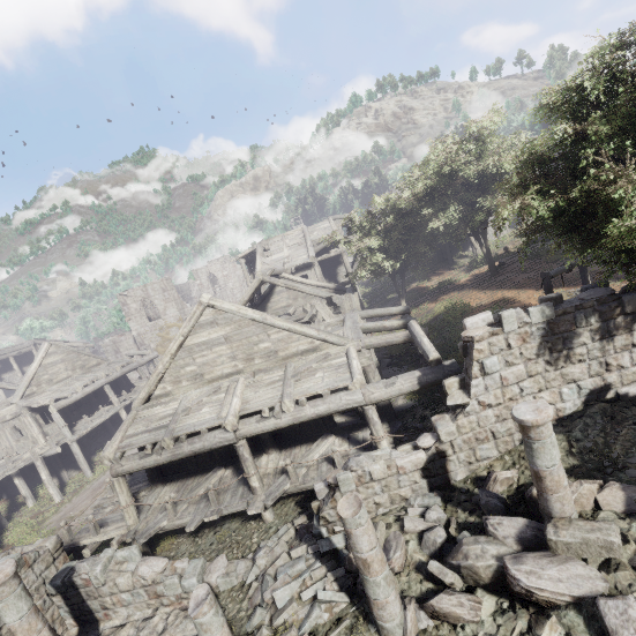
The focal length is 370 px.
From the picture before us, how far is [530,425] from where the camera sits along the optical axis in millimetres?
6050

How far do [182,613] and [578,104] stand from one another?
16.1 metres

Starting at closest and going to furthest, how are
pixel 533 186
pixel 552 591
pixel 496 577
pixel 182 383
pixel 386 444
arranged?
1. pixel 552 591
2. pixel 496 577
3. pixel 533 186
4. pixel 386 444
5. pixel 182 383

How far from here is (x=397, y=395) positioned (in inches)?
429

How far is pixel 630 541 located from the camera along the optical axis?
577 centimetres

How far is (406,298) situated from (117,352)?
3513cm

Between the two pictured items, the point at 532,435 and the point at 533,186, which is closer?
the point at 532,435

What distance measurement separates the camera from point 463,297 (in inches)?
797

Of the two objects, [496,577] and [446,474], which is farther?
[446,474]

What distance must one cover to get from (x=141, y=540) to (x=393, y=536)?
810cm

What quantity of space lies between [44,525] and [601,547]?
75.7ft

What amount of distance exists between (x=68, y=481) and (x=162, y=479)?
14586 millimetres

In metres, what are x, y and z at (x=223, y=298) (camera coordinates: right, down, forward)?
(-16.25, -3.21, 63.33)

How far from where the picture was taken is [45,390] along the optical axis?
25.0m

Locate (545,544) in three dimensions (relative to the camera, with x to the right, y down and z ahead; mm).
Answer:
(4033, 4029, 6451)

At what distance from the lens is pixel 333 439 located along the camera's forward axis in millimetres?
12975

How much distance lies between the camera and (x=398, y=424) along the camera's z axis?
12.7m

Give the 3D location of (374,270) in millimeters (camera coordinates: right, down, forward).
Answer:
(3599, -2958, 23736)

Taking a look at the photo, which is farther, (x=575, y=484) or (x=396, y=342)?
(x=396, y=342)

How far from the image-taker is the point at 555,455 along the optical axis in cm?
612

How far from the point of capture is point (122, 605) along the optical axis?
984 cm

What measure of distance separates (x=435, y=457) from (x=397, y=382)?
2500 millimetres

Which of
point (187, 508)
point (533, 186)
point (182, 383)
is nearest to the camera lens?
point (533, 186)
